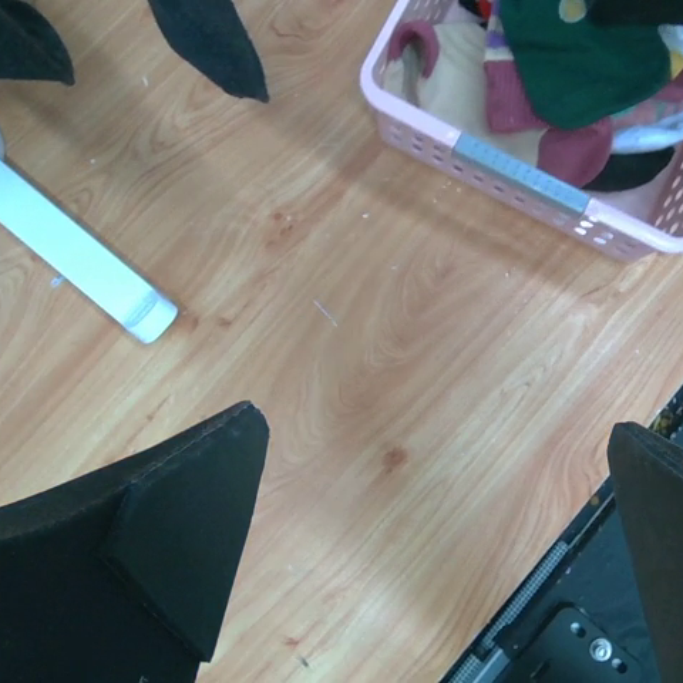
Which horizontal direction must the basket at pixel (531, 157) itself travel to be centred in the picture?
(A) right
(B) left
B
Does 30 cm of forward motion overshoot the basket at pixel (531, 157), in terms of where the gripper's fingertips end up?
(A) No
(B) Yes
B
